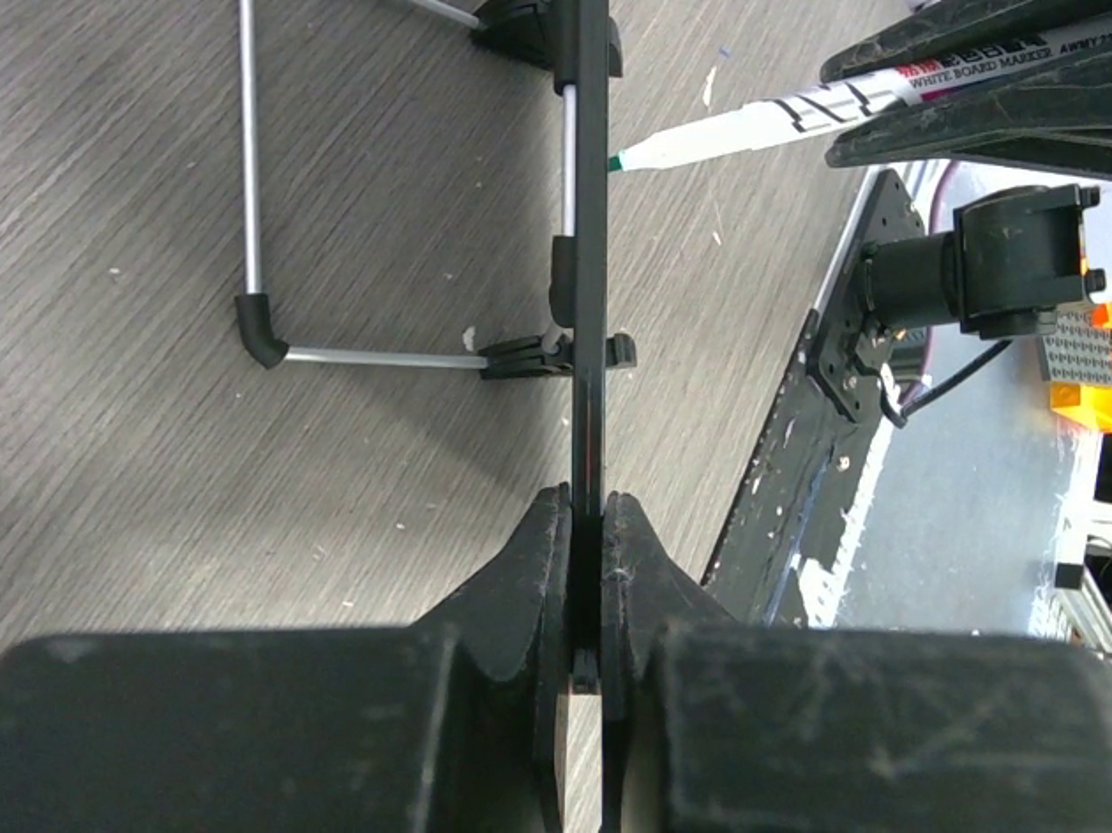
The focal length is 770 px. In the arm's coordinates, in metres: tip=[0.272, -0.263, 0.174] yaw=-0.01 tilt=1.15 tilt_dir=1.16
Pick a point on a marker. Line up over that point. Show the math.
Marker: pixel (835, 105)
Spot straight below the gripper: (285, 506)
Error right in the image ≈ 0.043 m
Error up in the image ≈ 0.085 m
Image right, in the arm's axes = (cos(yaw), sin(yaw)) = (cos(-0.01), sin(-0.01)) = (1.000, -0.010)
Image up, in the arm's axes = (-sin(yaw), cos(yaw)) = (0.010, 1.000)
Move = error right × image right + error up × image up = 0.043 × (1.000, -0.010) + 0.085 × (0.010, 1.000) = (0.044, 0.085) m
Target = tip + move = (0.272, -0.263) + (0.044, 0.085) = (0.316, -0.178) m
Length of the move = √(0.044² + 0.085²) = 0.096 m
Lined up to begin with (within 0.02 m)? 0.096 ≥ 0.02, so no
